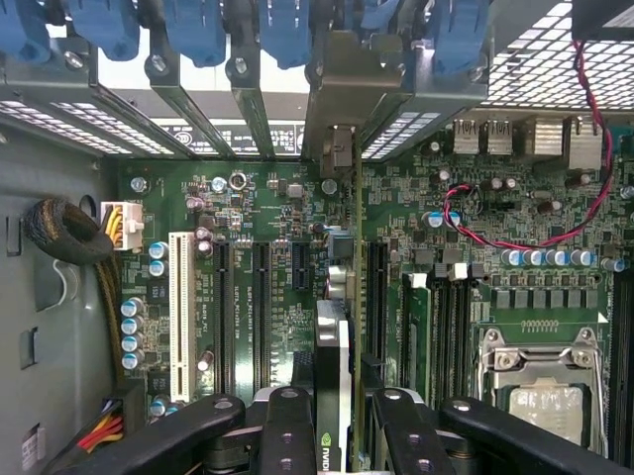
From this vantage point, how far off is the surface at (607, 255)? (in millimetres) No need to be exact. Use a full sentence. The picture puts the surface at (607, 255) at a depth of 220 mm.
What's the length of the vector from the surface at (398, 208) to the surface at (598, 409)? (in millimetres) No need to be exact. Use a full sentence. The segment joining the surface at (398, 208) and the surface at (598, 409) has a length of 162 mm.
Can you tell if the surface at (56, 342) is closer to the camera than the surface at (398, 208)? yes
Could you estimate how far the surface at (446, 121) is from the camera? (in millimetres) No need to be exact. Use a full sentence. The z-distance from the camera to the surface at (446, 121) is 127 mm.
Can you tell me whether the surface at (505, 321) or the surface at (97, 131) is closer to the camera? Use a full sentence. Weighing the surface at (505, 321) against the surface at (97, 131) for camera distance, the nearer is the surface at (97, 131).
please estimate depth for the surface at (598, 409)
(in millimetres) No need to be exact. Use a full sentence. The depth of the surface at (598, 409) is 219 mm.
